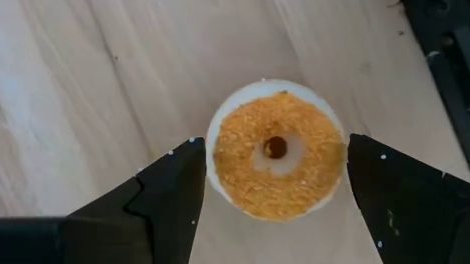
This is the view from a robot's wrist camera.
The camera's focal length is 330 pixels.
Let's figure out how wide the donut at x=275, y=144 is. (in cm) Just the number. 4.3
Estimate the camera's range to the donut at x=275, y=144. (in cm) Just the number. 10.1
